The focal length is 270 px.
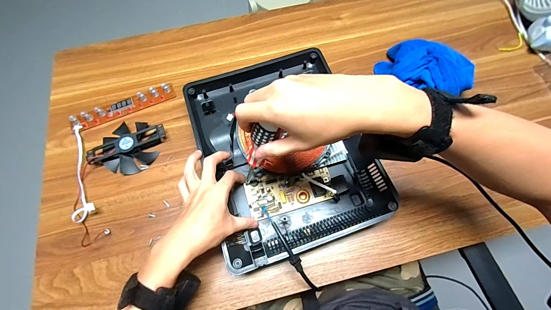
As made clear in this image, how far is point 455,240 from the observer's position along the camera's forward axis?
43.4 centimetres

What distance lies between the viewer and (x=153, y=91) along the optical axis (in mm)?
538

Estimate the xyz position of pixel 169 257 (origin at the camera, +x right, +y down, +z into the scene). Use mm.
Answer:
(-126, 121, 315)

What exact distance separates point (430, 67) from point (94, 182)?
637 millimetres

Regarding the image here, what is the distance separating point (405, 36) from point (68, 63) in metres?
0.75

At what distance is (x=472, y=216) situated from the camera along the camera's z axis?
448mm

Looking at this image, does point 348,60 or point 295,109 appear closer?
point 295,109

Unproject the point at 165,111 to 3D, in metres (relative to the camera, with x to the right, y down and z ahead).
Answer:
(-0.224, -0.089, 0.539)

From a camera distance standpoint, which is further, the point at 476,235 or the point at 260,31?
the point at 260,31

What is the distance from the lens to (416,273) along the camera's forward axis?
0.58 m

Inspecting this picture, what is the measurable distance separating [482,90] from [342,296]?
1.658 ft

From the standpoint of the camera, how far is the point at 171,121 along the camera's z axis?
52.7 centimetres

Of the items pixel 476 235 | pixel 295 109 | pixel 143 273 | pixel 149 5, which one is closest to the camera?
pixel 295 109

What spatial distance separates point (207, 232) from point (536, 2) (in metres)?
0.82

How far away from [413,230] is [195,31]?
2.003 feet

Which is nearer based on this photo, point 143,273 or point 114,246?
point 143,273

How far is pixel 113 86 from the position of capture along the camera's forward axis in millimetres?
561

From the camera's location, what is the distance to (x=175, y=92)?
55.3 centimetres

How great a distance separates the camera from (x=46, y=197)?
46.5 centimetres

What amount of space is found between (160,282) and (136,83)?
428 mm

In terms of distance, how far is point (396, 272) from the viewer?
0.55 metres

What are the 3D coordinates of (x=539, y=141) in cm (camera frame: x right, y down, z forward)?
(24.4, -1.2, 24.6)

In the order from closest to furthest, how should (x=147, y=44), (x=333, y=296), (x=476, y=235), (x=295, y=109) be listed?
(x=295, y=109) → (x=476, y=235) → (x=333, y=296) → (x=147, y=44)
